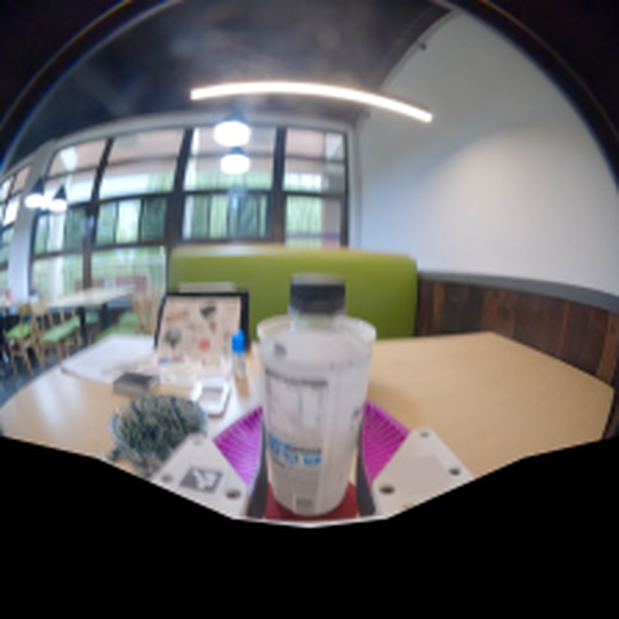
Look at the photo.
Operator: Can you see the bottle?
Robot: yep
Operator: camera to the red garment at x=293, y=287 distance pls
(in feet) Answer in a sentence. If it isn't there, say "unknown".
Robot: unknown
